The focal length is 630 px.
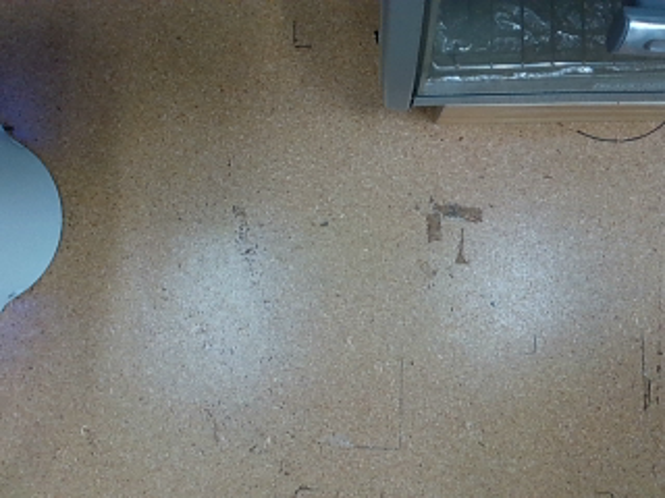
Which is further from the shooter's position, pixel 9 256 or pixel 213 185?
pixel 213 185

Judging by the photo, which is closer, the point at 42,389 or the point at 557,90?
the point at 557,90

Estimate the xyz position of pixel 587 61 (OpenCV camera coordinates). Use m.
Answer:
(0.162, -0.123, 0.424)

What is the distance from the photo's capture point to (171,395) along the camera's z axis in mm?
520

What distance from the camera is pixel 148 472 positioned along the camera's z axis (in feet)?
1.707

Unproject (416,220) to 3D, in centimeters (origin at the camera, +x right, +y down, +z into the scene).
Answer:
(6.0, -2.1, 51.5)

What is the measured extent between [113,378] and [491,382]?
12.08 inches

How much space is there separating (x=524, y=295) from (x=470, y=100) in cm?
16.8

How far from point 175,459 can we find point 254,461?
0.211ft

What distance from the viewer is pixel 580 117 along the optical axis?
499 mm

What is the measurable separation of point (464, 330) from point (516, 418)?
3.16 inches

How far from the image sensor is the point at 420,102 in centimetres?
43.8

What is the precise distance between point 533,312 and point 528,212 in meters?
0.080

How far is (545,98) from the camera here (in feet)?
1.445

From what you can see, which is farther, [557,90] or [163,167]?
[163,167]

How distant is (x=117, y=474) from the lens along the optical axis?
0.521 metres

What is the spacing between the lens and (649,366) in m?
0.508

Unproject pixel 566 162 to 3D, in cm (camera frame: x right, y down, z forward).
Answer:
(17.9, -6.7, 51.1)

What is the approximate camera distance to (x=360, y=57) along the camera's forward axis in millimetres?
516

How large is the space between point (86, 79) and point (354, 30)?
223mm

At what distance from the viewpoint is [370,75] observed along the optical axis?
20.32 inches
